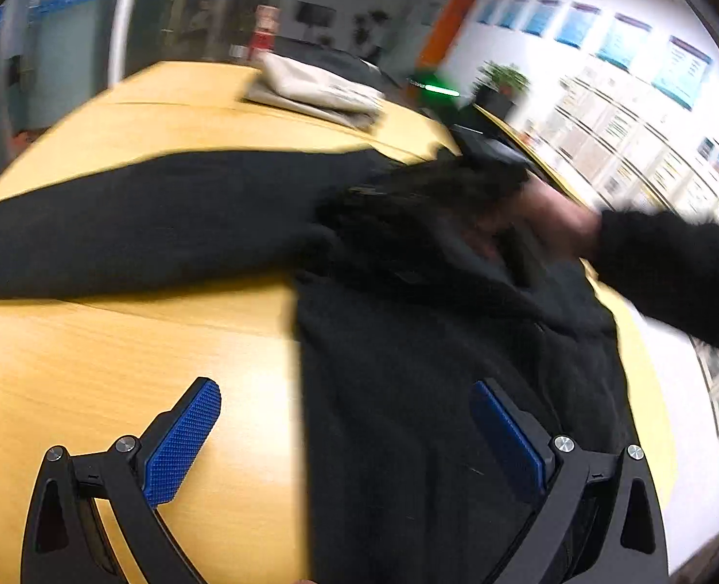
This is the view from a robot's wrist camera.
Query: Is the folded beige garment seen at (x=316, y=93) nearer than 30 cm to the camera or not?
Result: no
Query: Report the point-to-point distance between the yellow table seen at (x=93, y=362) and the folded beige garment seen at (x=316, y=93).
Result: around 51.8 cm
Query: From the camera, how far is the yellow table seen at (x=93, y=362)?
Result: around 12.2 cm
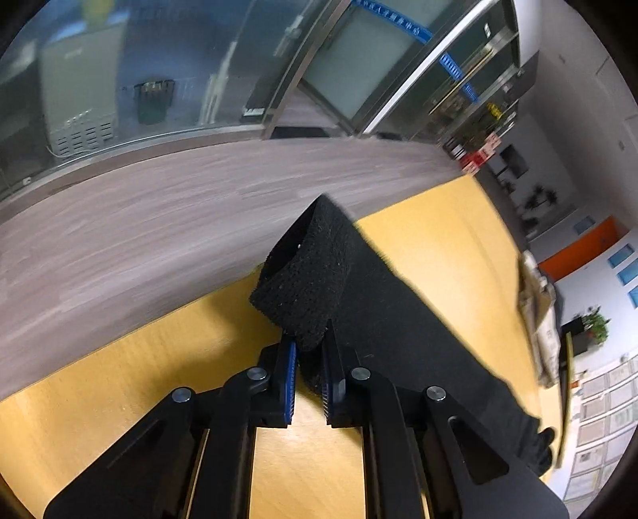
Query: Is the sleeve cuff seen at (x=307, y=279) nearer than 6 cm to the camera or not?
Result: no
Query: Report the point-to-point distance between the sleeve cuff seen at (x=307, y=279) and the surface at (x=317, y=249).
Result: around 1.9 cm
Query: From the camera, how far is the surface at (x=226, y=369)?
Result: around 11.4 cm
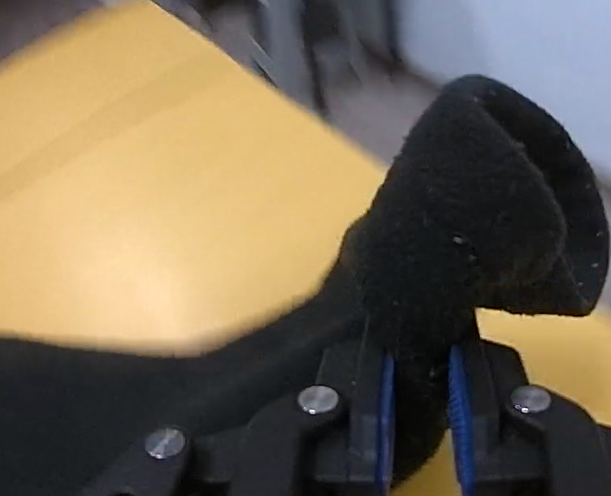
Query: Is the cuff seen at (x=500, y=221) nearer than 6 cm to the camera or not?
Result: no
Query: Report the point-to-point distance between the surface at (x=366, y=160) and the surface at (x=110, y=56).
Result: around 48.6 cm
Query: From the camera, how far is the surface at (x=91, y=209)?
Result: around 44.0 cm
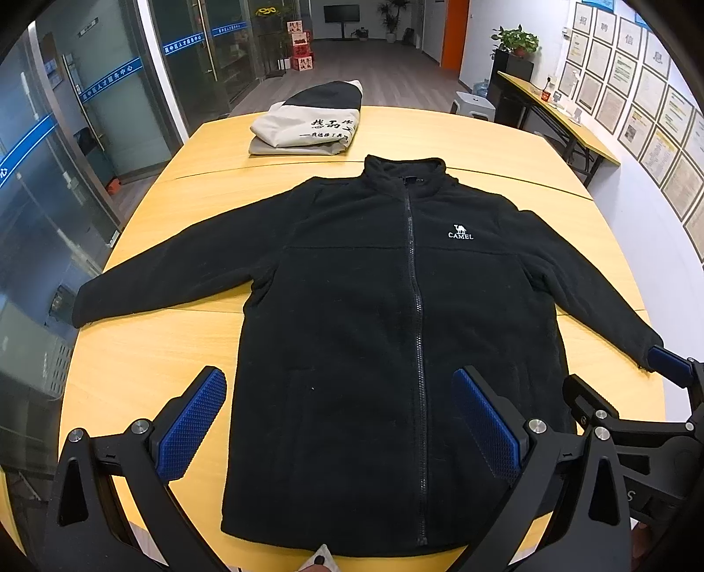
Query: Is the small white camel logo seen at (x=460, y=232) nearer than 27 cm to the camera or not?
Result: no
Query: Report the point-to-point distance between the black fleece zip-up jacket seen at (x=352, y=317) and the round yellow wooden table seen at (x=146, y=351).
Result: around 36.3 cm
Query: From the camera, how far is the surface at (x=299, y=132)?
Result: around 63.0 cm
